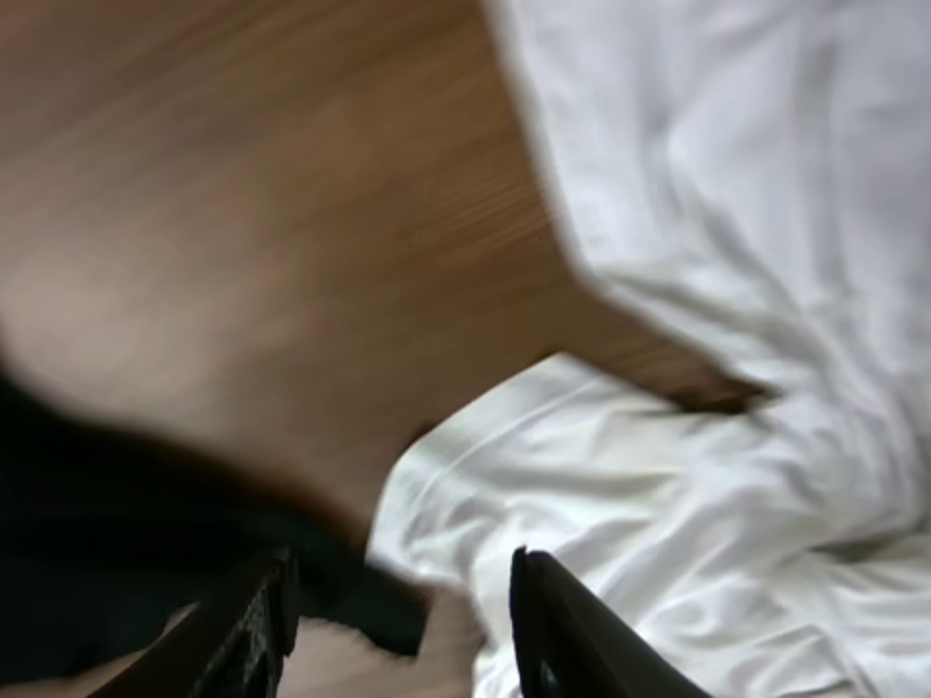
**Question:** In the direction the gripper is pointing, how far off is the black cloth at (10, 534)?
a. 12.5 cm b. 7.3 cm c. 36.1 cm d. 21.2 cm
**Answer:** d

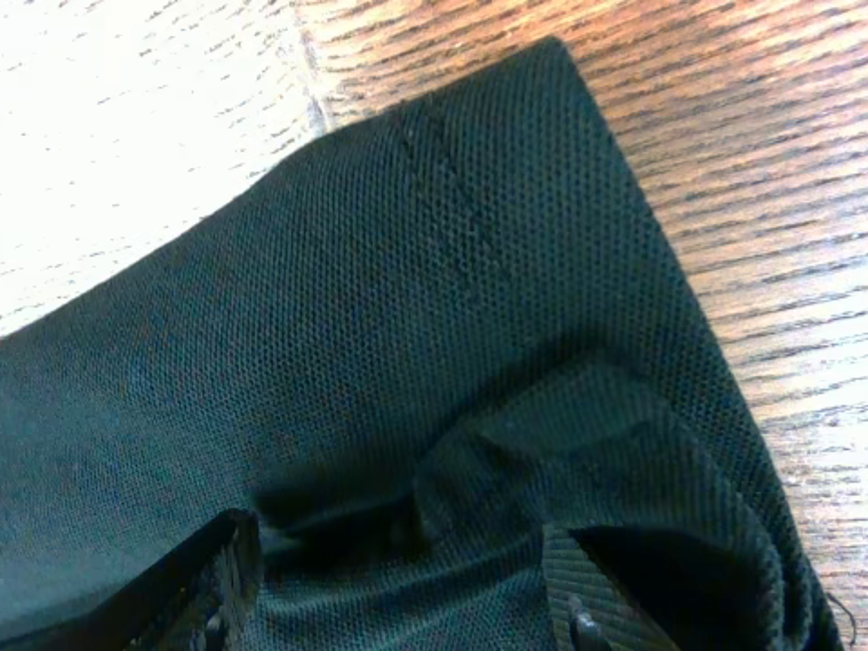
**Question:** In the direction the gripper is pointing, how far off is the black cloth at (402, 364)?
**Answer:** 1.1 cm.

